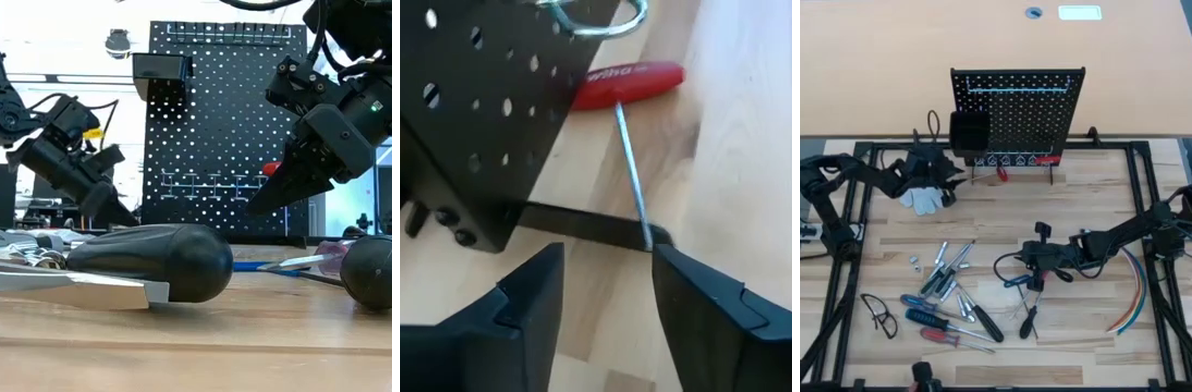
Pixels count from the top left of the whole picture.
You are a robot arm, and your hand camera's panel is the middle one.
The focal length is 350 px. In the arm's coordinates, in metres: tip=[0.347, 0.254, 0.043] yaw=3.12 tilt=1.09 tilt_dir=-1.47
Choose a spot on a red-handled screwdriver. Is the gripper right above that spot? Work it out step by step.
Red-handled screwdriver: at (623, 81)
Going straight down, the gripper lands at: (626, 314)
Gap right in the picture ≈ 0.014 m
Gap up in the picture ≈ 0.124 m
Picture right, in the arm's axes = (cos(yaw), sin(yaw)) = (cos(3.12), sin(3.12)) = (-1.000, 0.022)
Picture up, in the arm's axes = (-sin(yaw), cos(yaw)) = (-0.022, -1.000)
Move = gap right × picture right + gap up × picture up = 0.014 × (-1.000, 0.022) + 0.124 × (-0.022, -1.000) = (-0.017, -0.124) m
Target = tip + move = (0.347, 0.254) + (-0.017, -0.124) = (0.330, 0.130) m
Distance to move = √((-0.017)² + (-0.124)²) = 0.125 m
Lined up (within 0.02 m)? 0.125 ≥ 0.02, so no
